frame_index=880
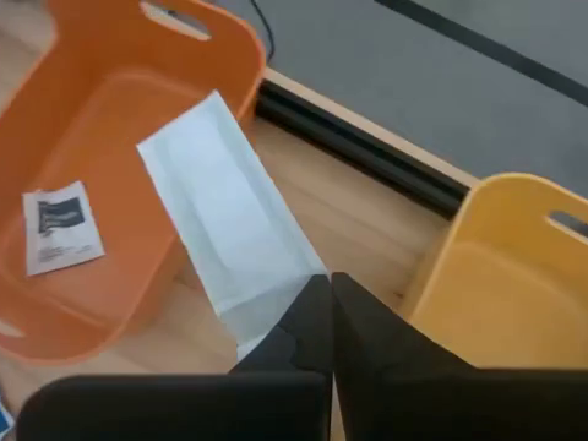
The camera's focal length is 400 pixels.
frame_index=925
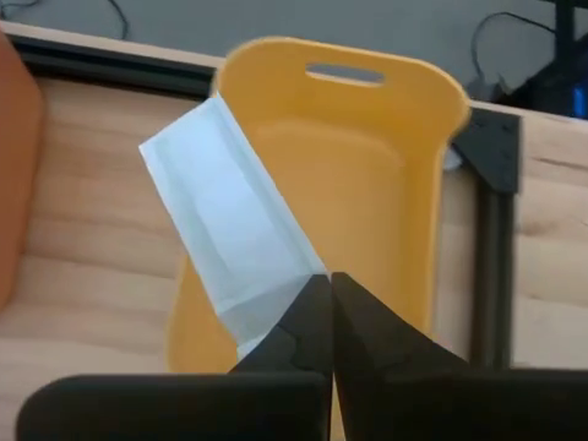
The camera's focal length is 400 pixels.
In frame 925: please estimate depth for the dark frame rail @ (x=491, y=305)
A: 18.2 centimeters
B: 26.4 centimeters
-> B
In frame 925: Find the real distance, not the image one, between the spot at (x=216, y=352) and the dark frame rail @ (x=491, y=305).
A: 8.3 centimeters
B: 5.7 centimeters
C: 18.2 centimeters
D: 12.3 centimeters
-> C
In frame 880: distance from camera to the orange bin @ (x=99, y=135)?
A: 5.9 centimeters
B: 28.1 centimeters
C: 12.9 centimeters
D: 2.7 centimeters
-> B
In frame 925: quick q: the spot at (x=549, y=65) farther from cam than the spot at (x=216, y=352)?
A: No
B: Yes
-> B
